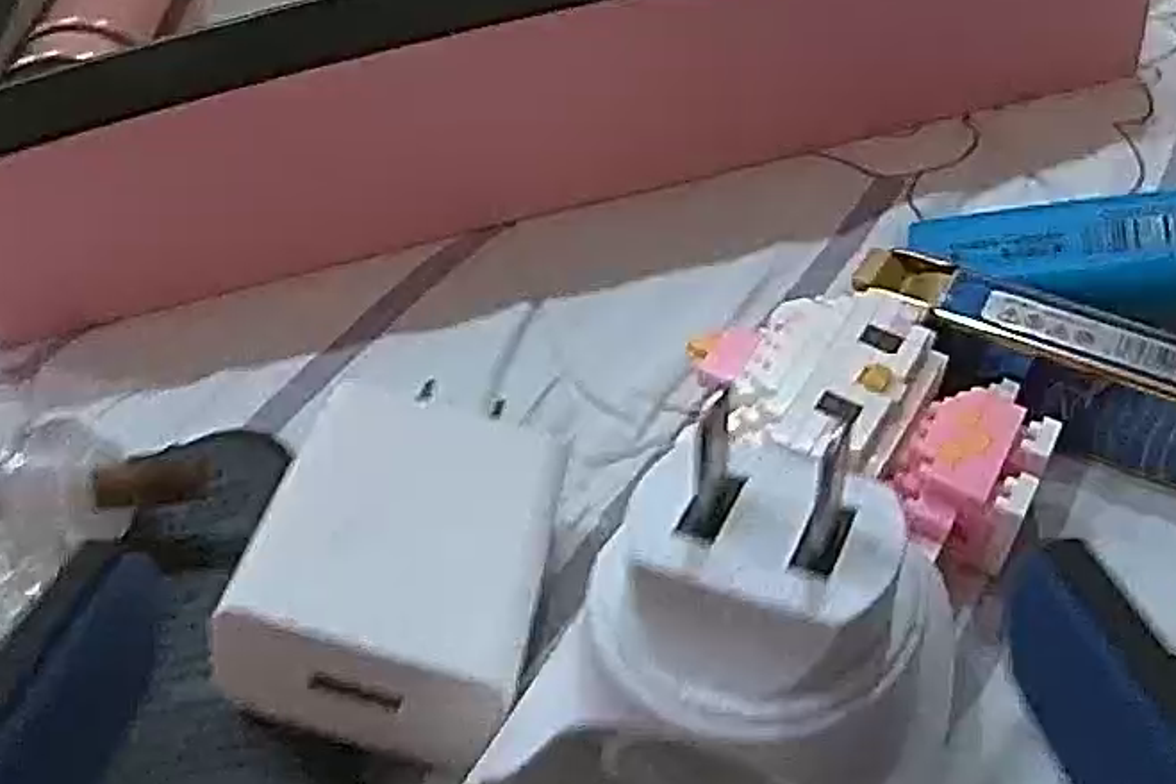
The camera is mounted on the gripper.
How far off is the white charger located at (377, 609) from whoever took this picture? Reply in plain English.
The white charger located at (377, 609) sits about 133 mm away.
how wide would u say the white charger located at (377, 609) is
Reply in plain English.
38 mm wide.
